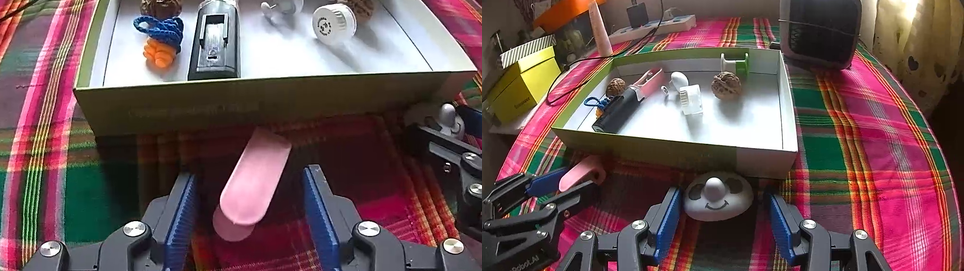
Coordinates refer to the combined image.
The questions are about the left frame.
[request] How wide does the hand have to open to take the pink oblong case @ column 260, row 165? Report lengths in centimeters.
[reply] 1.8 centimeters
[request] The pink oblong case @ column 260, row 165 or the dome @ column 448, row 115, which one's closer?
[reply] The pink oblong case
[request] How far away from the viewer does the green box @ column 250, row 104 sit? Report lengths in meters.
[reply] 0.132 meters
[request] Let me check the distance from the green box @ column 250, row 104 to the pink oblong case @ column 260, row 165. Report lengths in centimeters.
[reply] 3.1 centimeters
